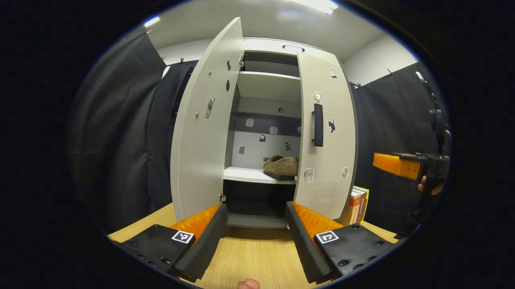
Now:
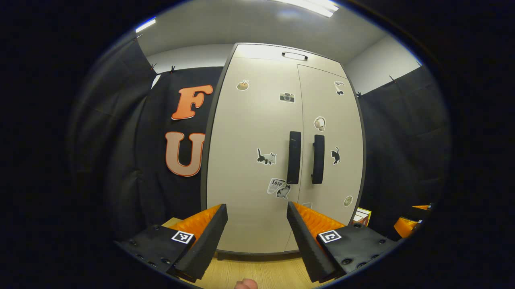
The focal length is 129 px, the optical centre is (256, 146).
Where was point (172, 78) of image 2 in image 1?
[181, 69]
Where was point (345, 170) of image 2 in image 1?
[341, 141]
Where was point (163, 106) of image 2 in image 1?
[173, 94]
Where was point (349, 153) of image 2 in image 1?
[343, 126]
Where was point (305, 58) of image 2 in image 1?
[302, 50]
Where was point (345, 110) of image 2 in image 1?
[338, 91]
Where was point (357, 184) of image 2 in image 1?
[353, 156]
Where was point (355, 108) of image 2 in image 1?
[347, 90]
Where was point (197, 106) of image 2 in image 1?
hidden
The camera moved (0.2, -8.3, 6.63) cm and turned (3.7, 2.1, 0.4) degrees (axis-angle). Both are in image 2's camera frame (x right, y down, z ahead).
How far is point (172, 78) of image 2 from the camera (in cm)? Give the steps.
Same point in image 1: (181, 69)
Lens distortion: too large to triangulate
Depth ≈ 80.2 cm
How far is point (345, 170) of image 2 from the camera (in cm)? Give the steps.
Same point in image 1: (341, 141)
Lens distortion: too large to triangulate
Depth ≈ 32.6 cm
